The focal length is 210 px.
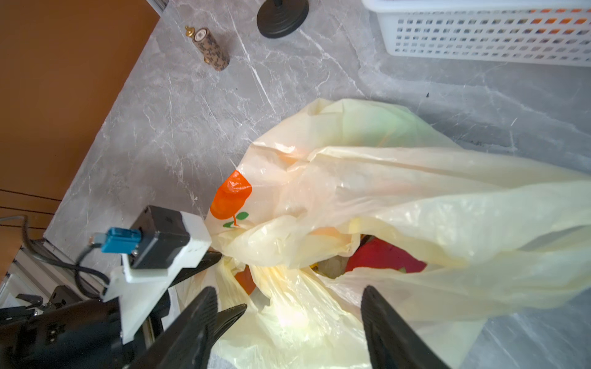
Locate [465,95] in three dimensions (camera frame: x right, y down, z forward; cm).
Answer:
(24.1, -10.6, 28.2)

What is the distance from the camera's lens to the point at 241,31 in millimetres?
479

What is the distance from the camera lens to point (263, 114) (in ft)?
1.264

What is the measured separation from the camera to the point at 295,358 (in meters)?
0.209

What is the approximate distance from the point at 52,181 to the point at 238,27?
0.588m

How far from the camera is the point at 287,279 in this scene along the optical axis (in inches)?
8.50

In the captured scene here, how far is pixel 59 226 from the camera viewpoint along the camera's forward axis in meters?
0.483

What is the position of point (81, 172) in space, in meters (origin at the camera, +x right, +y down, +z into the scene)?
(-0.518, -0.015, 0.519)

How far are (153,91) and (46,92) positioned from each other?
0.765ft

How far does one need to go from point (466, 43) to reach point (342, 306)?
331mm

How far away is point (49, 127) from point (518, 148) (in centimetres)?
89.1

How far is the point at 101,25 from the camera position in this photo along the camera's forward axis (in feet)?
1.798

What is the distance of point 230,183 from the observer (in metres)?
0.235

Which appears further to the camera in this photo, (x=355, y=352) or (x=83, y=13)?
(x=83, y=13)

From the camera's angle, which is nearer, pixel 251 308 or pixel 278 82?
pixel 251 308

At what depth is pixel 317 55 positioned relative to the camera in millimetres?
385

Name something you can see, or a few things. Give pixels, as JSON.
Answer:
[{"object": "red fruit", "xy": [383, 259]}]

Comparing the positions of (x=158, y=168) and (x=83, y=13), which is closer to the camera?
(x=158, y=168)
